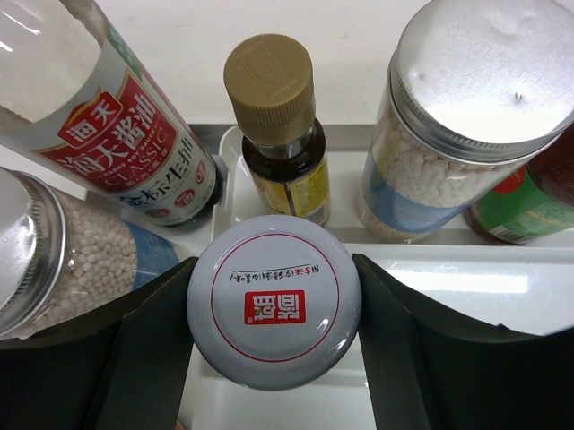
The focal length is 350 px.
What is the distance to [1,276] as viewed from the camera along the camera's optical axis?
0.10 m

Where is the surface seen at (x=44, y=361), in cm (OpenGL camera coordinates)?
(-3.7, -2.2, -5.3)

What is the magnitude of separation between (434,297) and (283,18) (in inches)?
10.25

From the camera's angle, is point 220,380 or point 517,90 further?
point 220,380

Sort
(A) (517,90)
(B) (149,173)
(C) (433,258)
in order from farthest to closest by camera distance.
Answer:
1. (C) (433,258)
2. (B) (149,173)
3. (A) (517,90)

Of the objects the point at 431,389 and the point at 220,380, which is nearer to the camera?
the point at 431,389

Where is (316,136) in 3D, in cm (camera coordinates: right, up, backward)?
(1.1, 3.4, -14.7)

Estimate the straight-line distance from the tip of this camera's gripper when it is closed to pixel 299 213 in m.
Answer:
0.05

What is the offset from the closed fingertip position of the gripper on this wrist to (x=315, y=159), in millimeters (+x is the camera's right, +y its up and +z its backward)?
(16, 44, -1)

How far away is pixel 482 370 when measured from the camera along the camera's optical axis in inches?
1.94

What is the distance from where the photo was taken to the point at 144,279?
0.17 m

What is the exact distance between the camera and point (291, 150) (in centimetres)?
13.7

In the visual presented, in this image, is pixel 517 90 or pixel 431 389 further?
pixel 517 90

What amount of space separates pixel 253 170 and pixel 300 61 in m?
0.06

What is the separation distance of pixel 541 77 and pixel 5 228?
166 millimetres

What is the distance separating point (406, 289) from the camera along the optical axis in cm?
10.1

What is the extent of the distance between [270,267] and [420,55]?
0.265ft

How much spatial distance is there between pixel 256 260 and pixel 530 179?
136mm

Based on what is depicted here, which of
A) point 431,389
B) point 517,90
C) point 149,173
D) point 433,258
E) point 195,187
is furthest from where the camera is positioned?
point 433,258

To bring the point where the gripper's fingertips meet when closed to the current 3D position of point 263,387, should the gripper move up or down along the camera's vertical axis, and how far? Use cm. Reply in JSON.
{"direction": "down", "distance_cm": 3.1}

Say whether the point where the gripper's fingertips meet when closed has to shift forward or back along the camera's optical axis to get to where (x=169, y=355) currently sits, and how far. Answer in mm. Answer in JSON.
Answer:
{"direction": "back", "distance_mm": 44}

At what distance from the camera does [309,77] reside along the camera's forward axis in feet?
0.35

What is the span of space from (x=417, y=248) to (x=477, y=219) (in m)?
0.04

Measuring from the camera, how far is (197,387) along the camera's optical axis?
0.23 m

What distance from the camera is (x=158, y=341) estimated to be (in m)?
0.10

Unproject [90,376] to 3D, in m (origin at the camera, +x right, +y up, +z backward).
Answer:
(-0.037, -0.029, -0.065)

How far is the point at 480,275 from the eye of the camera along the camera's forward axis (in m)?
0.23
